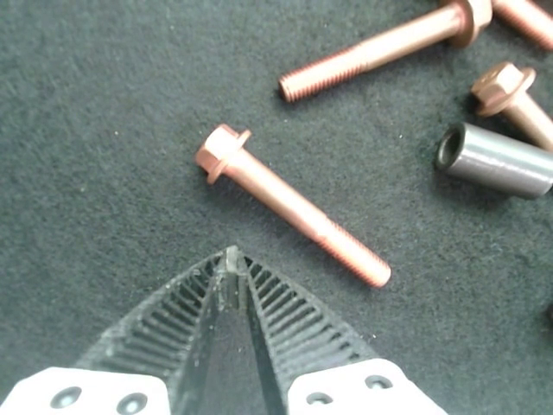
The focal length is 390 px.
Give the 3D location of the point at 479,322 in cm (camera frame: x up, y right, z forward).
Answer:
(-4.1, 7.2, 13.4)

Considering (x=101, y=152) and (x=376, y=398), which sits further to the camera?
(x=101, y=152)

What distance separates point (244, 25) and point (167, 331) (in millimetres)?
98

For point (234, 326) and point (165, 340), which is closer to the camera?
point (165, 340)

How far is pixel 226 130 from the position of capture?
0.377 feet

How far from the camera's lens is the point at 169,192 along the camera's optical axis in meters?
0.126

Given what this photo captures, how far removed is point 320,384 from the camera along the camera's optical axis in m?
0.074

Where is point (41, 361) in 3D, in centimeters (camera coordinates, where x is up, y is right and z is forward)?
(-4.9, -6.9, 12.0)

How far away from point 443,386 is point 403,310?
2.9cm

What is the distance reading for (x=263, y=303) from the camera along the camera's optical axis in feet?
0.328

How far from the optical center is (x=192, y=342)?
0.287 feet

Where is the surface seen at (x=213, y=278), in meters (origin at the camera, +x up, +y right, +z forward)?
(-0.021, -0.016, 0.110)

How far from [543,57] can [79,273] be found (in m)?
0.174

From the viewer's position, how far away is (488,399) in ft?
0.438

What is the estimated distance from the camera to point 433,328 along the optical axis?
132 mm

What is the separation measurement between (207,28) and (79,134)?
5.3 centimetres

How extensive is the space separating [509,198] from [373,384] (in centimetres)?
9.5

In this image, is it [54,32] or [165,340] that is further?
[54,32]

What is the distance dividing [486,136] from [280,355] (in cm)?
9.2

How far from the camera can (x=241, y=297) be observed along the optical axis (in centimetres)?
11.4

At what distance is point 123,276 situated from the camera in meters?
0.123
